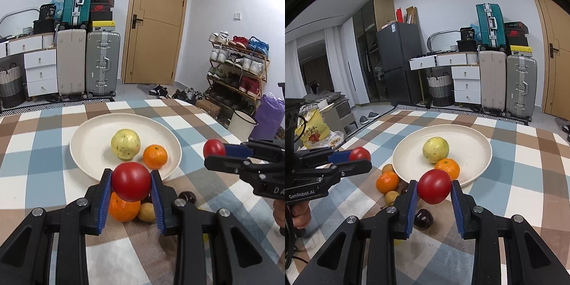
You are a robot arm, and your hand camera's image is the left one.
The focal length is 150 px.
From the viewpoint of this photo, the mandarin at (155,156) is 291 mm away.
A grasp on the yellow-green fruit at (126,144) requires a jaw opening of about 61 mm.
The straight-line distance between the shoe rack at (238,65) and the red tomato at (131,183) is 1971 mm.
